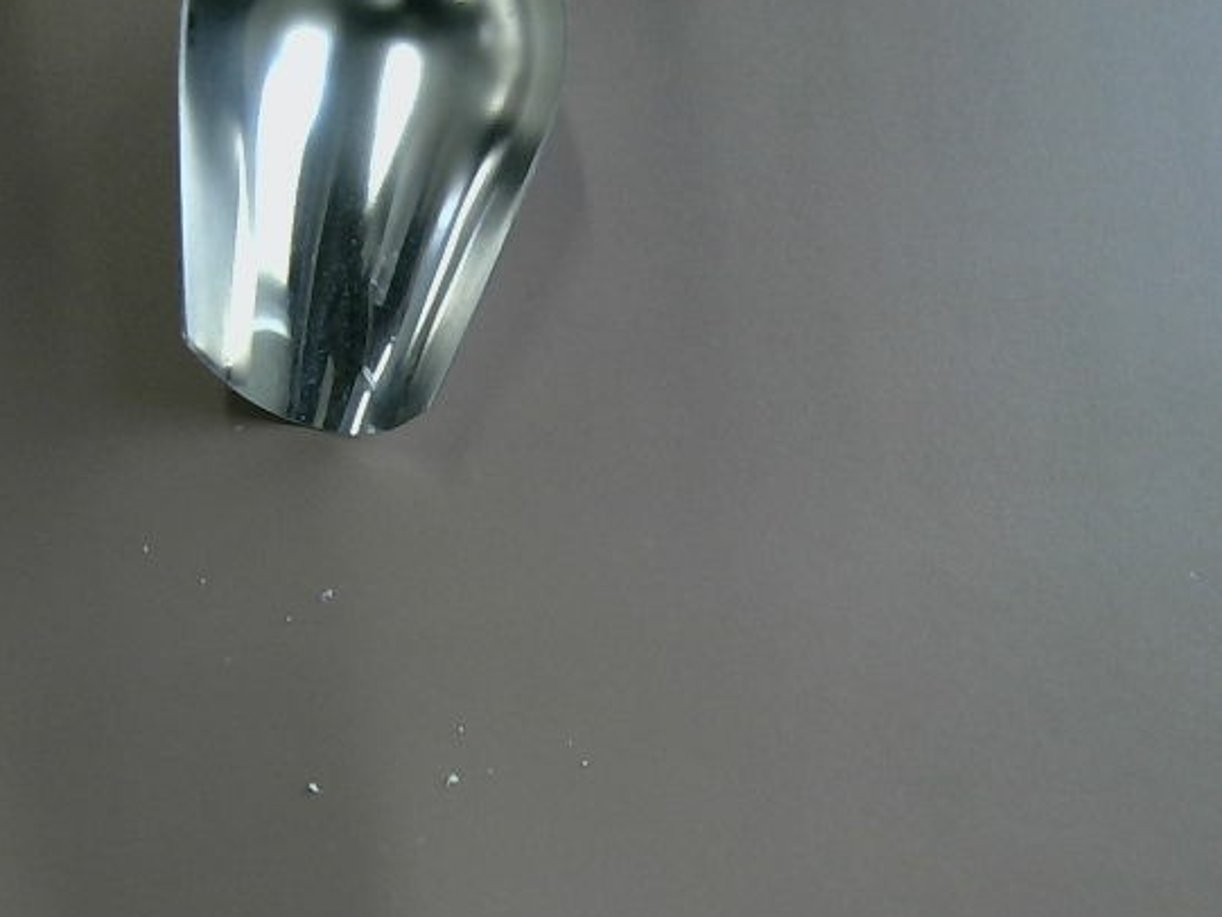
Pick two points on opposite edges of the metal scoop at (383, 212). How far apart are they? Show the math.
Actual size ~ 8.5 cm
Opposite edges: (184, 212), (513, 212)
Size in pixels = 513 - 184 = 329 px
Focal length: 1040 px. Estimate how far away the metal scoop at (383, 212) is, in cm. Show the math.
Depth = focal length * actual size / size in pixels = 1040 * 8.5 / 329 = 26.9 cm
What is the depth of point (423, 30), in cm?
27.0
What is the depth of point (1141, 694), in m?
0.298
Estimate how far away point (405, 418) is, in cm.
28.9
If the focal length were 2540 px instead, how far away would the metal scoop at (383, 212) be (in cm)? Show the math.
Depth = focal length * actual size / size in pixels = 2540 * 8.5 / 329 = 65.6 cm
